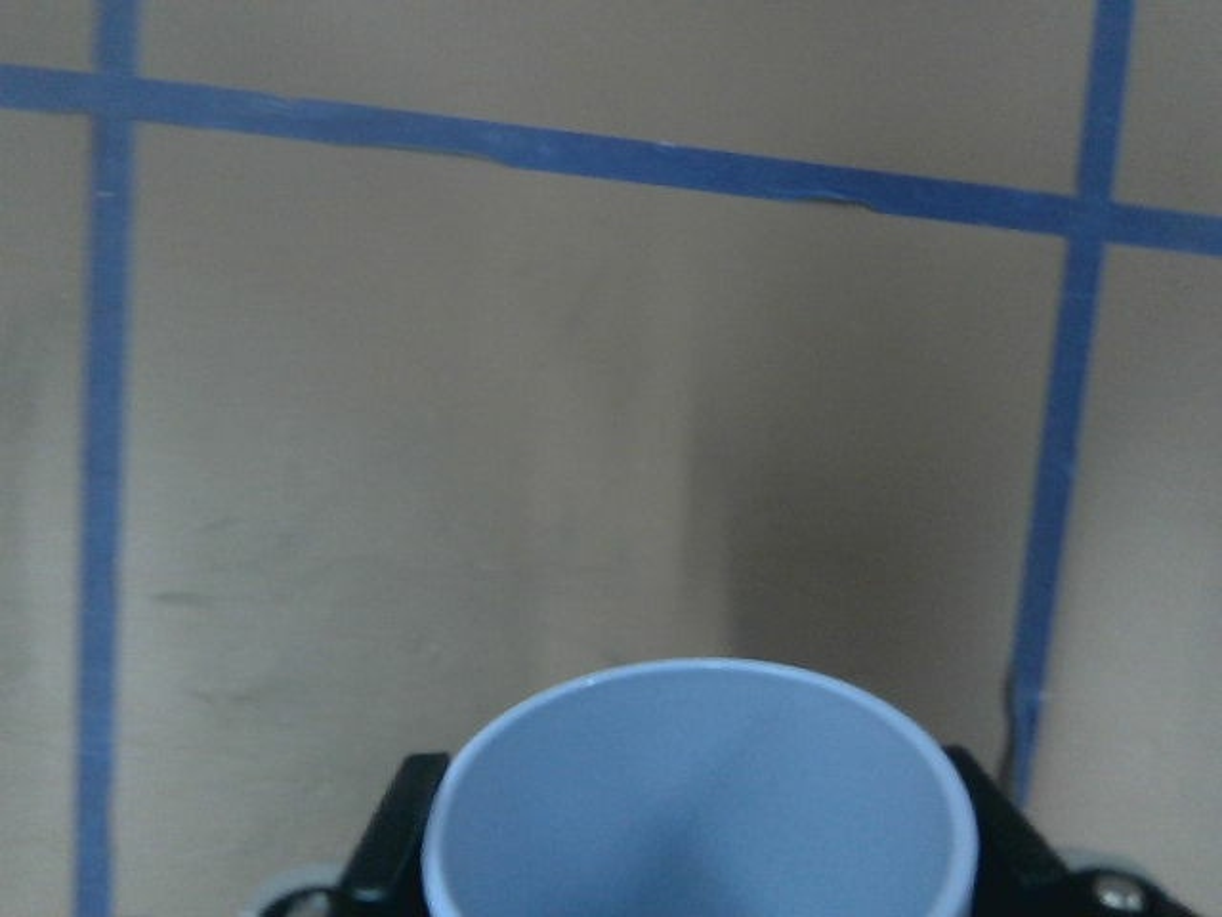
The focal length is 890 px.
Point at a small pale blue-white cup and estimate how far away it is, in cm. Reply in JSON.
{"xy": [676, 788], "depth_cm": 16.7}
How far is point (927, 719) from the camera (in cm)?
23.3
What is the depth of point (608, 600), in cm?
22.5
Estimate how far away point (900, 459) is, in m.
0.23
